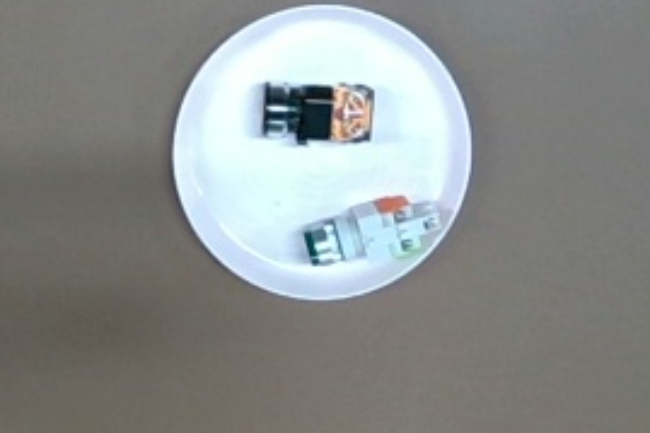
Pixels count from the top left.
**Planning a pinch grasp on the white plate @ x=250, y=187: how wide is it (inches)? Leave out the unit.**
7.3

